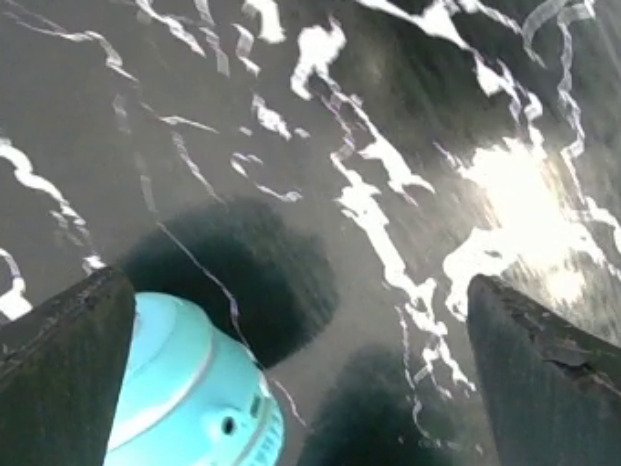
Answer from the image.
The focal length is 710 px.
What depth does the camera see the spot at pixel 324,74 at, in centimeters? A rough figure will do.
About 20 centimeters from the camera.

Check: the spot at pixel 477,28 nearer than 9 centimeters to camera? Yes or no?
No

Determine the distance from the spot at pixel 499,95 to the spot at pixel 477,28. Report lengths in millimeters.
Looks like 19 millimeters.

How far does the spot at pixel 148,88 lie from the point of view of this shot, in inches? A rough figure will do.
It's roughly 9 inches from the lens.

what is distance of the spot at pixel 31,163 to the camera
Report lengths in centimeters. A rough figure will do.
24 centimeters.

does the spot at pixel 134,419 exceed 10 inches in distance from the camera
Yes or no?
No

